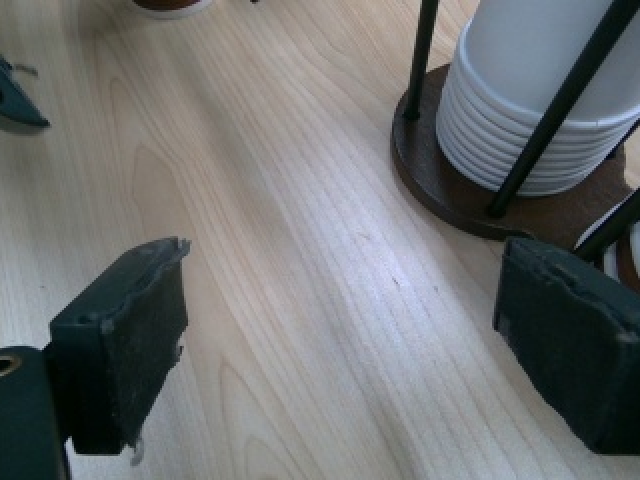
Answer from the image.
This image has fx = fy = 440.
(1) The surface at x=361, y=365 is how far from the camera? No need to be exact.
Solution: About 17 centimeters.
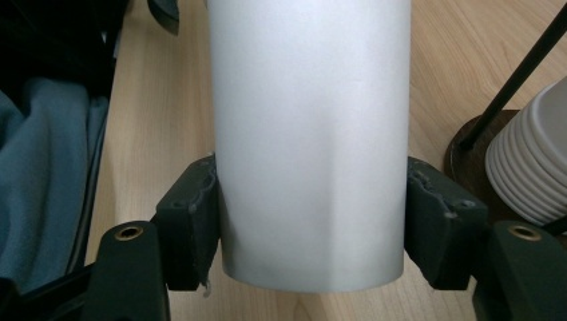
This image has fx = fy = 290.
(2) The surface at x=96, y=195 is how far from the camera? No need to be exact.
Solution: About 20 centimeters.
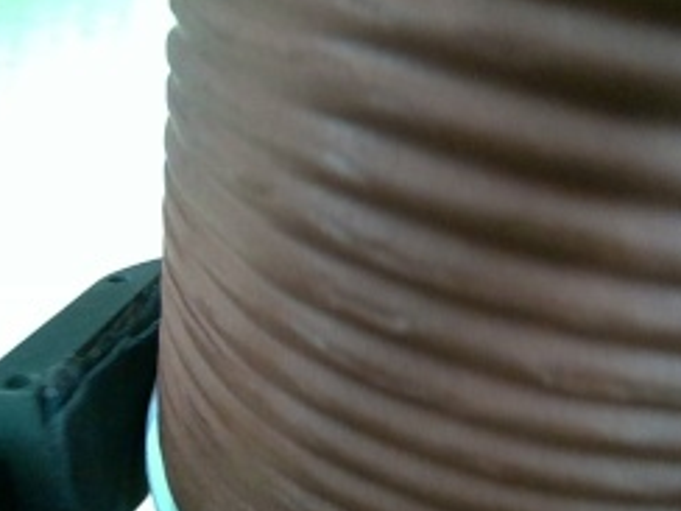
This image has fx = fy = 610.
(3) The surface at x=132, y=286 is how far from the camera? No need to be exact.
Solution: About 9 centimeters.
